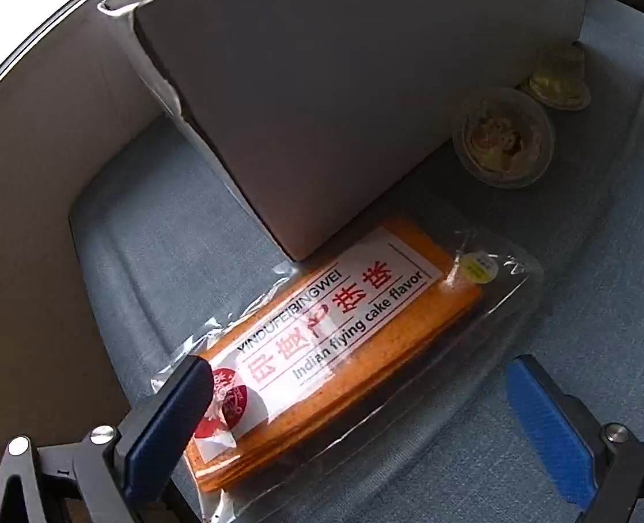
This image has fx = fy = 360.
In this image, which is closer: pixel (574, 11) or the orange cake pack at (346, 347)?
Answer: The orange cake pack at (346, 347).
pixel (355, 305) further than 6 cm from cam
Reply YES or NO.
Answer: YES.
From this vantage point, how far off is pixel (115, 328)?
Answer: 18.0 cm.
